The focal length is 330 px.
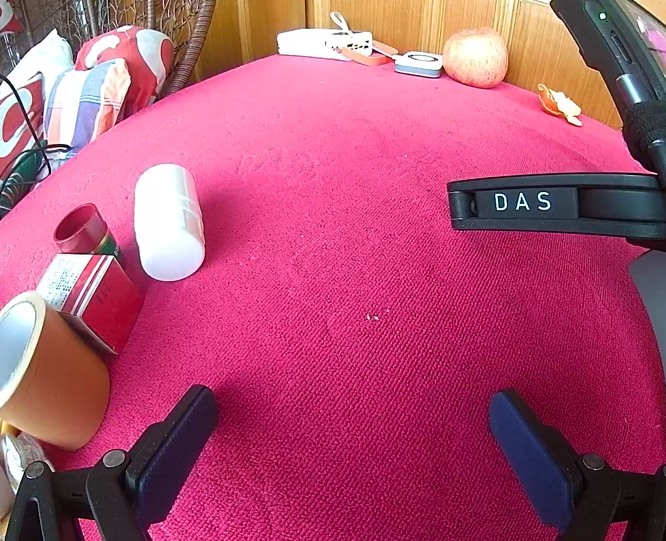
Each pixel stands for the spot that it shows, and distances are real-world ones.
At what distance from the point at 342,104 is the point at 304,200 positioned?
6.22 inches

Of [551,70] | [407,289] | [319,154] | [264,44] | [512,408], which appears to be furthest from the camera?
[264,44]

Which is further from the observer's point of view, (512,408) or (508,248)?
(508,248)

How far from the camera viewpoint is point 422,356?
0.120 meters

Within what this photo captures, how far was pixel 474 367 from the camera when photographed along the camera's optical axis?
0.379ft

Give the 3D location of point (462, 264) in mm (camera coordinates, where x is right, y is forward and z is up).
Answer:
(62, 150, 4)

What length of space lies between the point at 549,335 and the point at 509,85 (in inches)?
15.54

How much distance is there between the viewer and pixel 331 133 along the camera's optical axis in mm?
244

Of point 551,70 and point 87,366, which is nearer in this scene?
point 87,366

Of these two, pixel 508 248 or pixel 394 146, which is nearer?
pixel 508 248

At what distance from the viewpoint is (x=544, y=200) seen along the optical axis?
0.092 m

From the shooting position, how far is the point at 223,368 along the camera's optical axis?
0.395 feet

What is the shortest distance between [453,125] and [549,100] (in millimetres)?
150

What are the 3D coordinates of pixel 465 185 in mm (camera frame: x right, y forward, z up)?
(49, 113, 33)

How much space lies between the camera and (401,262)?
0.501 feet

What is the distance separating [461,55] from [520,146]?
0.539ft

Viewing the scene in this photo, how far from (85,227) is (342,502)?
0.162m

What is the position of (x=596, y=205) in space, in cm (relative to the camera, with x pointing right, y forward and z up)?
(7.8, 7.4, 2.2)

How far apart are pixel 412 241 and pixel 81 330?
0.522 ft

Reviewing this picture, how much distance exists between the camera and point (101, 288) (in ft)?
0.369

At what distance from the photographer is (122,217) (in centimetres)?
19.2

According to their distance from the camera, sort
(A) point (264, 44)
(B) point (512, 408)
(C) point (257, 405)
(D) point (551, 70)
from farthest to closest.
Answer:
1. (A) point (264, 44)
2. (D) point (551, 70)
3. (C) point (257, 405)
4. (B) point (512, 408)

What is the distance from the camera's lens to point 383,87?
322 mm
